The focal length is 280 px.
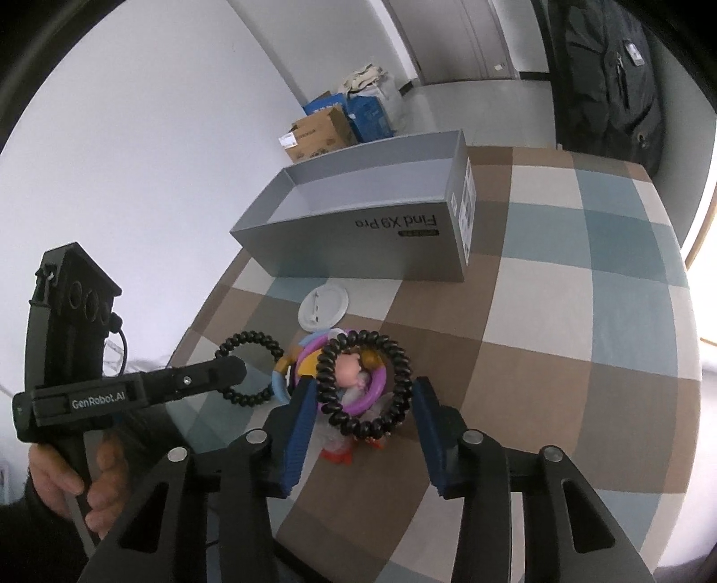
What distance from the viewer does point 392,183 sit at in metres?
0.225

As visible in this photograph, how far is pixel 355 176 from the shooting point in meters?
0.232

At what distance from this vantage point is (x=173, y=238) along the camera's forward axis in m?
0.800

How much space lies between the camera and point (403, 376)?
124mm

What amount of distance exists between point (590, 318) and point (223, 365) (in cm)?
21.7

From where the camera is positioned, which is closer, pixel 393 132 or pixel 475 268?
pixel 475 268

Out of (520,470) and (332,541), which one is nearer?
(520,470)

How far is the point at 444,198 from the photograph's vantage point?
120 millimetres

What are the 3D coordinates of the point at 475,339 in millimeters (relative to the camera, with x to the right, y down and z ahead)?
(60, 15, 142)

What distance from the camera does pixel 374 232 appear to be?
156 mm

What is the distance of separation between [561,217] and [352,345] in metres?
0.175

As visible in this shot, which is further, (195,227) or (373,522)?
(195,227)

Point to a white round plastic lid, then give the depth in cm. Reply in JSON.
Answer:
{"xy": [324, 306], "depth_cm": 20.2}

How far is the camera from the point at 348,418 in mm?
114

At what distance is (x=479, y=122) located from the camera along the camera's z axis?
1.096 meters

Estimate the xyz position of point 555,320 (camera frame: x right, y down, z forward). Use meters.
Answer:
(0.104, 0.005, 0.126)

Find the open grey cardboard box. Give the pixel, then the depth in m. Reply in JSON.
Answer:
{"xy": [372, 224], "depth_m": 0.150}

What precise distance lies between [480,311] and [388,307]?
5.9 cm

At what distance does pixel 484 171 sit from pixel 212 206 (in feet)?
3.325
